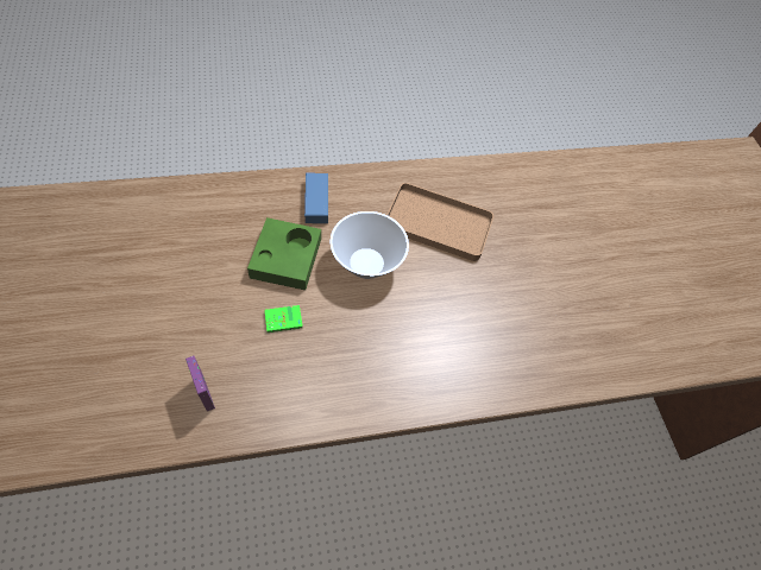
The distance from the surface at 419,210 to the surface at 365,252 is 15.4 cm.
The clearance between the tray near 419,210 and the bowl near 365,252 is 4.0 cm.
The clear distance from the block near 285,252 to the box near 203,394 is 19.6 cm.
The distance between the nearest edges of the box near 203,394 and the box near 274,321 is 12.4 cm.
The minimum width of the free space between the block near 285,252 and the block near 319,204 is 2.8 cm.
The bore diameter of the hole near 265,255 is 2.4 cm.
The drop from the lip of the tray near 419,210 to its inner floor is 1.7 cm.
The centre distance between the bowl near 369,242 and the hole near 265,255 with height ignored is 18.6 cm.
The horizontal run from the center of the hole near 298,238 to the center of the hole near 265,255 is 7.0 cm.
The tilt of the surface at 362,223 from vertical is 27 degrees.
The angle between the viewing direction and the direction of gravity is 31 degrees.
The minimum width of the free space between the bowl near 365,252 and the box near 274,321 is 10.3 cm.
